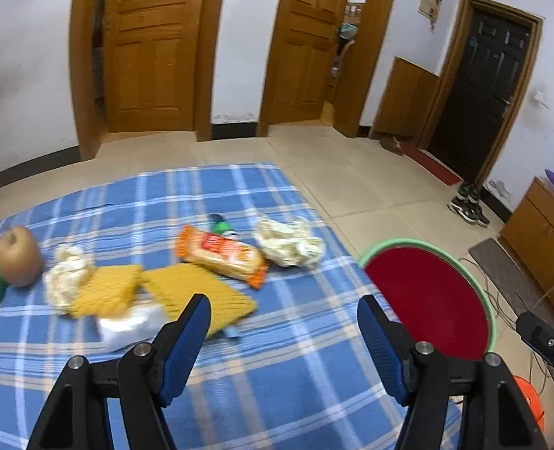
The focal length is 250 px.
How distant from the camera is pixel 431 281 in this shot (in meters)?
0.378

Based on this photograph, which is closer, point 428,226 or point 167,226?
point 167,226

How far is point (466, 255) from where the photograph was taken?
1189 millimetres

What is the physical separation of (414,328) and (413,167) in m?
1.983

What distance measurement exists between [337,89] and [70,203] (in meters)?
2.574

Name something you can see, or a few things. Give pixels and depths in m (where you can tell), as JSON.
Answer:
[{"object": "crumpled white paper", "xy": [290, 241], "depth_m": 0.252}, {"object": "orange snack wrapper", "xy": [224, 256], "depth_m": 0.247}, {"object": "small green bottle", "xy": [222, 225], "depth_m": 0.288}, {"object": "blue plaid tablecloth", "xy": [249, 372], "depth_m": 0.185}, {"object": "apple", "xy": [20, 256]}, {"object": "clear plastic bag", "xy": [129, 324]}]

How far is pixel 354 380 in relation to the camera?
0.187 m

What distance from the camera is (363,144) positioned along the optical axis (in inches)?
84.85

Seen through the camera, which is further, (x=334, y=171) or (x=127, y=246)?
(x=334, y=171)

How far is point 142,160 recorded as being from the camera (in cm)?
145.6

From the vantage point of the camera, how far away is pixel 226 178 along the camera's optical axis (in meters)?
0.384

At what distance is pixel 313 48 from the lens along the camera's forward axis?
1828 millimetres

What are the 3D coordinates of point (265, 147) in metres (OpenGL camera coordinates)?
(-0.085, 0.556, -1.763)

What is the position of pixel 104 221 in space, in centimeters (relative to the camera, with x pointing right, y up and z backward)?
(-23.0, 0.7, -28.3)

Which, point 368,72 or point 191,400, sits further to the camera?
point 368,72

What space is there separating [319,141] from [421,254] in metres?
1.804

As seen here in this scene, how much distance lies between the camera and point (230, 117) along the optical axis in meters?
1.698

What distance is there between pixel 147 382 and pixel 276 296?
19.4cm
